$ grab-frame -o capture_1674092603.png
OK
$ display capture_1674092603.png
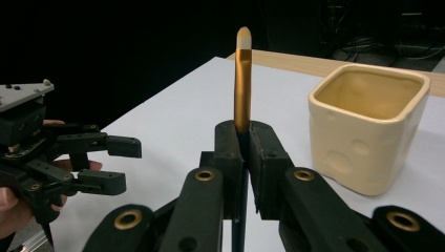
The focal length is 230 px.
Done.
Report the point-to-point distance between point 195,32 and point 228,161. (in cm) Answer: 151.3 cm
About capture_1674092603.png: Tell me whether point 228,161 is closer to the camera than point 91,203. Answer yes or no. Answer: yes
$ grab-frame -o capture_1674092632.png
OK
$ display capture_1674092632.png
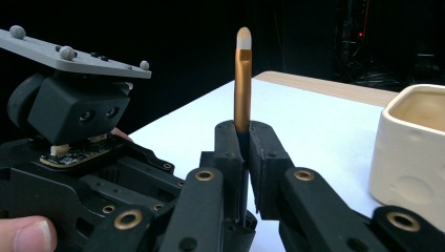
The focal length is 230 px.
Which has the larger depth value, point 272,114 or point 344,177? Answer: point 272,114
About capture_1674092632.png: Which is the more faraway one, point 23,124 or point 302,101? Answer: point 302,101
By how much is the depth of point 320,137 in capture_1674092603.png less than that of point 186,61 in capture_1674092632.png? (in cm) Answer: 111.9 cm
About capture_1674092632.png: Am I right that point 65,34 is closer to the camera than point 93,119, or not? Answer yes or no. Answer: no
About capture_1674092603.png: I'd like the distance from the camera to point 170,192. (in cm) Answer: 31.9 cm
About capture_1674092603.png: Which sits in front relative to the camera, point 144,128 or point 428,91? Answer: point 428,91
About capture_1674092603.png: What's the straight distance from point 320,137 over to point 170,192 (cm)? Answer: 21.0 cm
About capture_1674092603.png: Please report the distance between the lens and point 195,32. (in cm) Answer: 144.9 cm
